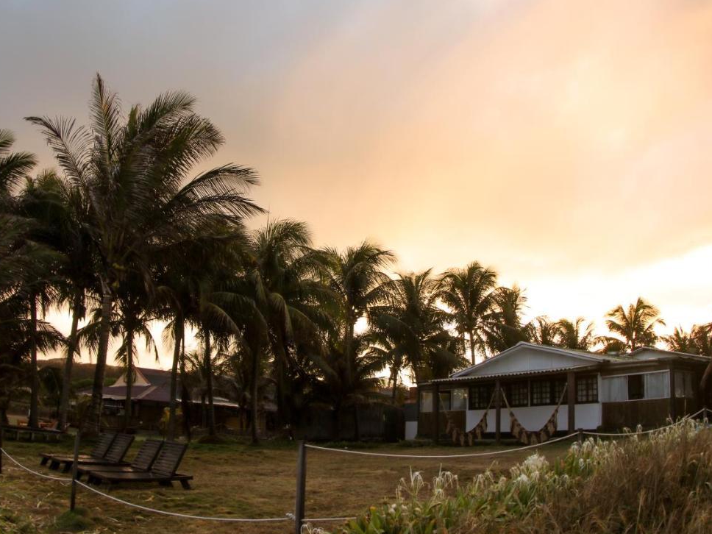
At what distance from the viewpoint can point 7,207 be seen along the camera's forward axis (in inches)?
907

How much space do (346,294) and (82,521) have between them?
23.9 metres

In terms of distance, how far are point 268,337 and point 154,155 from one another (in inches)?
398

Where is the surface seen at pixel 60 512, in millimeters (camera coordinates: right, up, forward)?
(-3629, -3014, 9921)

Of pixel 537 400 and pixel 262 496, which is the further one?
pixel 537 400

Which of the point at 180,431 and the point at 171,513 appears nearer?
the point at 171,513

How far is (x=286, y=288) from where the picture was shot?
29750mm

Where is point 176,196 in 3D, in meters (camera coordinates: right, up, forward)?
(-4.70, 1.86, 21.13)

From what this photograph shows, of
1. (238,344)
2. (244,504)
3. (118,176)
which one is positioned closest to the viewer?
(244,504)

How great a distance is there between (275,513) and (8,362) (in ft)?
49.1

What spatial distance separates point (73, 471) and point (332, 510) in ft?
10.9

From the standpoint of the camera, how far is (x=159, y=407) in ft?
142

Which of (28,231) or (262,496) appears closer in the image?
(262,496)

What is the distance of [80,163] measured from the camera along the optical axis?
814 inches

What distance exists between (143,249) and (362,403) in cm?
1391

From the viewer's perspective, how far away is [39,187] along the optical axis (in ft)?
83.2

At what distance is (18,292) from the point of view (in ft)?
68.3

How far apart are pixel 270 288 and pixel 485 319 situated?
1290 cm

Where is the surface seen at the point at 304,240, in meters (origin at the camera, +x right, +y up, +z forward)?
(-1.93, 0.97, 30.04)

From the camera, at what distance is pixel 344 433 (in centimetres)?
3356

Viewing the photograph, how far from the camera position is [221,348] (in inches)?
1107

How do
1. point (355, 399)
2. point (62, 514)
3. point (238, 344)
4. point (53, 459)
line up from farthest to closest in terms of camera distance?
point (355, 399) > point (238, 344) > point (53, 459) > point (62, 514)

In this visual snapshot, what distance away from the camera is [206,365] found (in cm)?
2911
